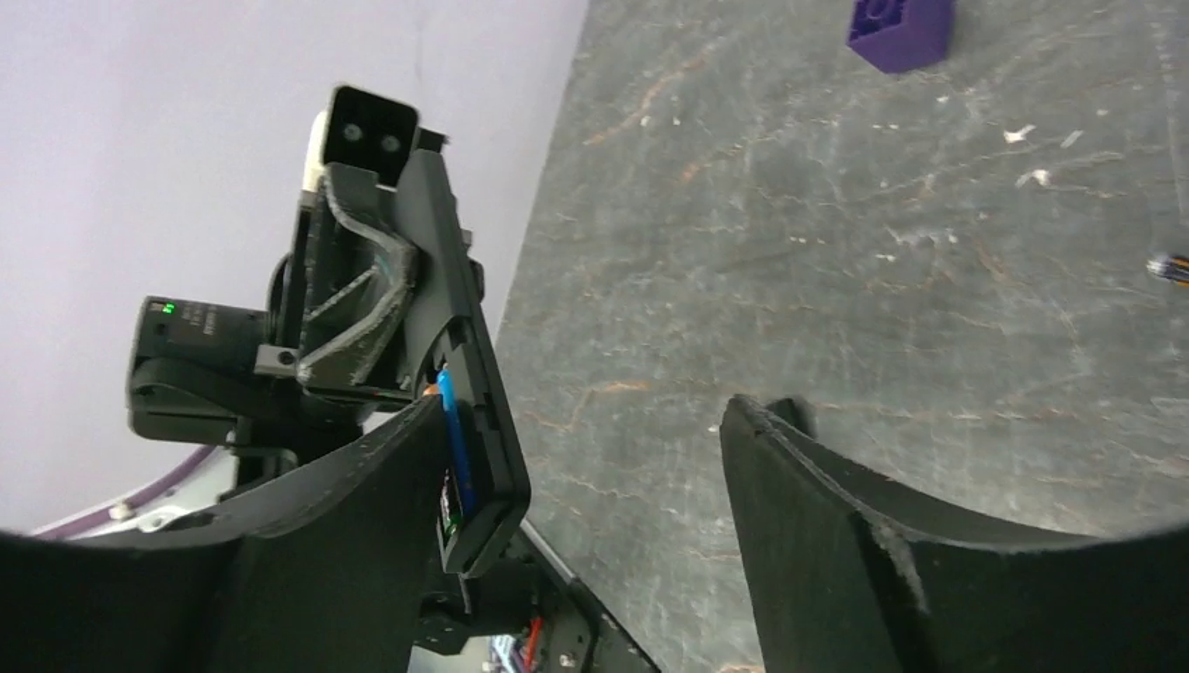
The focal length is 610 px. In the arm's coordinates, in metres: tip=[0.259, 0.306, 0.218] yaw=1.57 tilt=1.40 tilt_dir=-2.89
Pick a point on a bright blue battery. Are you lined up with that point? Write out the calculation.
Bright blue battery: pixel (464, 484)
Where the gripper would land if lowered straight down: (982, 479)
Offset right in the image ≈ -0.008 m
Offset up in the image ≈ -0.020 m
Image right, in the arm's axes = (cos(yaw), sin(yaw)) = (cos(1.57), sin(1.57)) = (0.001, 1.000)
Image up, in the arm's axes = (-sin(yaw), cos(yaw)) = (-1.000, 0.001)
Move = offset right × image right + offset up × image up = -0.008 × (0.001, 1.000) + (-0.020) × (-1.000, 0.001) = (0.020, -0.008) m
New position = tip + move = (0.259, 0.306) + (0.020, -0.008) = (0.279, 0.298) m
Distance to move = √(0.020² + (-0.008)²) = 0.022 m
Lined up (within 0.02 m)? 0.022 ≥ 0.02, so no
